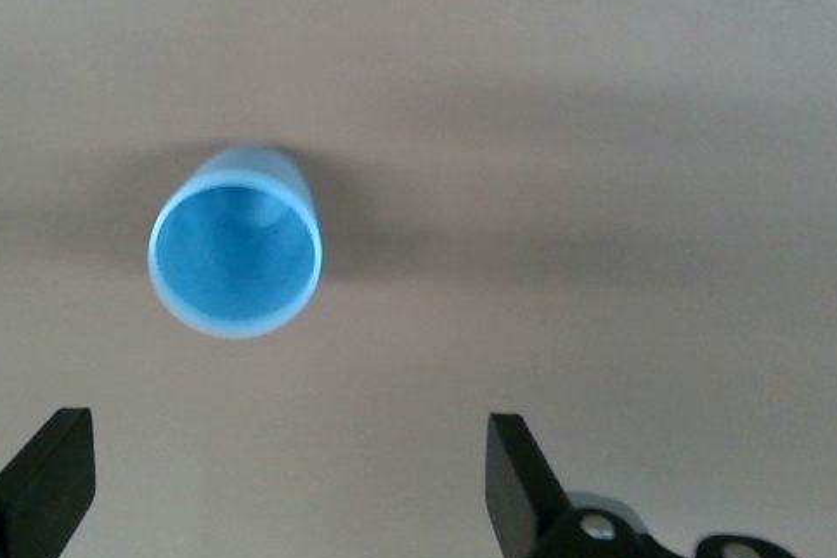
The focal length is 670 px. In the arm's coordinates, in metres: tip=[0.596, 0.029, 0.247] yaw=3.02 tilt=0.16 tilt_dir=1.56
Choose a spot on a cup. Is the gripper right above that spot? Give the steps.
Cup: at (234, 241)
Going straight down, the gripper lands at: (307, 221)
Gap right in the image ≈ -0.045 m
Gap up in the image ≈ -0.039 m
Image right, in the arm's axes = (cos(yaw), sin(yaw)) = (cos(3.02), sin(3.02)) = (-0.993, 0.121)
Image up, in the arm's axes = (-sin(yaw), cos(yaw)) = (-0.121, -0.993)
Move = gap right × image right + gap up × image up = -0.045 × (-0.993, 0.121) + (-0.039) × (-0.121, -0.993) = (0.049, 0.033) m
New position = tip + move = (0.596, 0.029) + (0.049, 0.033) = (0.645, 0.062) m
Distance to move = √(0.049² + 0.033²) = 0.059 m
Lined up (within 0.02 m)? 0.059 ≥ 0.02, so no
